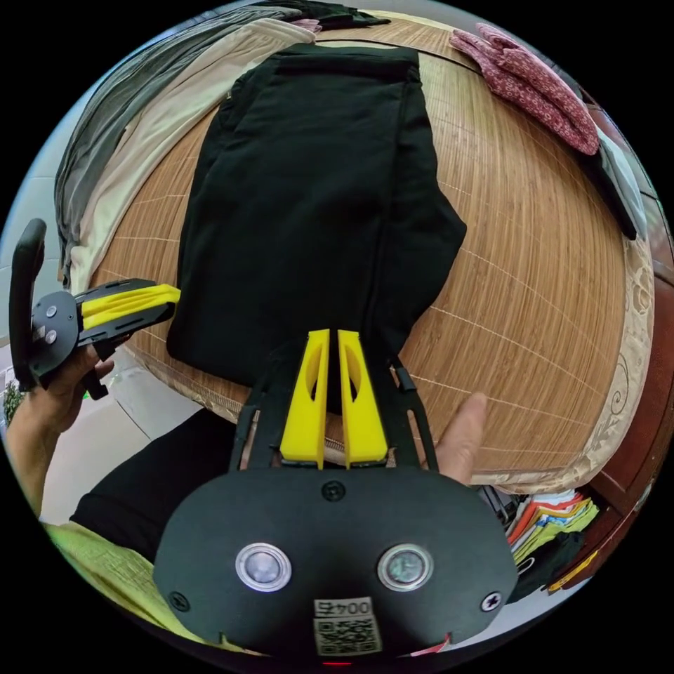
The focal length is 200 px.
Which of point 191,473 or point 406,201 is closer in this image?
point 406,201

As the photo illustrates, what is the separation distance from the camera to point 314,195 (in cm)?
12.8

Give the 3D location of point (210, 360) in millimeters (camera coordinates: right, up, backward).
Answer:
(-117, -18, -160)

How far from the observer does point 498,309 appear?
0.142m

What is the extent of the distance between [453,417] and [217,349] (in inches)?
9.14

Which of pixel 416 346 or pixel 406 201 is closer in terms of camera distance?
pixel 406 201

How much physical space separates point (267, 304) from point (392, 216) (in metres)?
0.118

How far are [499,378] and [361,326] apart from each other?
15.0 centimetres

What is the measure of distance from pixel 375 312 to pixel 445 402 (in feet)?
0.355

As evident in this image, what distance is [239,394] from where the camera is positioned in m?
0.181

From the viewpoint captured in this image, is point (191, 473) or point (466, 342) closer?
point (466, 342)

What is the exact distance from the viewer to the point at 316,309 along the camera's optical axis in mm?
145

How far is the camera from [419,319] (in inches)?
5.96

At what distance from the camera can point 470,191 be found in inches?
4.93

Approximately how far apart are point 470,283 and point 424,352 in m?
0.073

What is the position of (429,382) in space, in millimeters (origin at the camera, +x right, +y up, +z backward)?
(81, -36, -158)

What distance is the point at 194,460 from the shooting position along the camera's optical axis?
223mm

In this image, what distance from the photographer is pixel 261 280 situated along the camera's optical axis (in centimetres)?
14.6

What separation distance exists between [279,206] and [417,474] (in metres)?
0.186

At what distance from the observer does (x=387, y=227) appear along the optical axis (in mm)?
129

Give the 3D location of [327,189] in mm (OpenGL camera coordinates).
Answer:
(-7, 117, -125)
